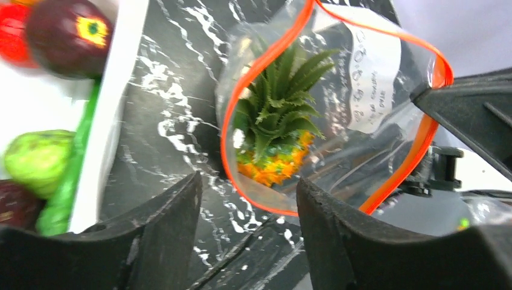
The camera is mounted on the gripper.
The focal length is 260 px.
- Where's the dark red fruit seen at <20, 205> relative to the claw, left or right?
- left
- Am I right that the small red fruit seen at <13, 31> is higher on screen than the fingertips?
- yes
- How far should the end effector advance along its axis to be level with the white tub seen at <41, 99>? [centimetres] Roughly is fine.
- 14 centimetres
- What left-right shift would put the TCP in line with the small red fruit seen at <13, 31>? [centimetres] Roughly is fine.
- left by 22 centimetres
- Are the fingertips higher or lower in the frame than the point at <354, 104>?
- lower
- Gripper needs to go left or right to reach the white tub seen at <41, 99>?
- left
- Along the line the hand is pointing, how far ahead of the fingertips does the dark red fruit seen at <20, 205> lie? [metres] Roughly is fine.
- 0.02 metres
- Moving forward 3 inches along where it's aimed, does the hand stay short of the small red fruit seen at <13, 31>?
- yes
